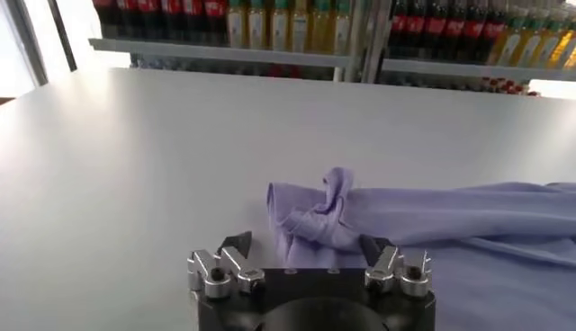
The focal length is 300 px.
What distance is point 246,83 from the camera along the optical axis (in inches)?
20.62

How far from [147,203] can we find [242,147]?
0.127 m

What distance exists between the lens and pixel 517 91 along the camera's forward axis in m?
1.257

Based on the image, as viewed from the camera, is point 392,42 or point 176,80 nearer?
point 176,80

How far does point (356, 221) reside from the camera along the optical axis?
267 mm

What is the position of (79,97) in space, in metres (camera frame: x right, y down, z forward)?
(-0.301, -0.105, 0.425)

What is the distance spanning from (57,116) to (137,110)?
9.4 centimetres

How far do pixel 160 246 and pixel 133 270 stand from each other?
0.025 metres

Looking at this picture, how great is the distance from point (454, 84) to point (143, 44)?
1300mm

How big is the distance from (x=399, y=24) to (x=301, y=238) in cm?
100.8

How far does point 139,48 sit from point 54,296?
3.335 feet

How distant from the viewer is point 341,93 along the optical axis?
0.524m

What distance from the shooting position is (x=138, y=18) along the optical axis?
97.5cm

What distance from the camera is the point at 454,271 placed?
0.804 feet

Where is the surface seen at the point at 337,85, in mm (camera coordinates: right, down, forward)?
(91, -157, 552)

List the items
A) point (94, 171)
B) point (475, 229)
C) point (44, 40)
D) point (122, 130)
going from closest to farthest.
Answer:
point (475, 229)
point (94, 171)
point (122, 130)
point (44, 40)

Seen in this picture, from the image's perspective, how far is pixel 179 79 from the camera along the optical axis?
0.513 m

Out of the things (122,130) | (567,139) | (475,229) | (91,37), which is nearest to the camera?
(475,229)

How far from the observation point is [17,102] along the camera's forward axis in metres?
0.398

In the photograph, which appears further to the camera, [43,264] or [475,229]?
[475,229]

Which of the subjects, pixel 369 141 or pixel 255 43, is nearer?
pixel 369 141

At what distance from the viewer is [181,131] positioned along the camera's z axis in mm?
372

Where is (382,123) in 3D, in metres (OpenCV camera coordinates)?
(0.138, -0.068, 0.436)
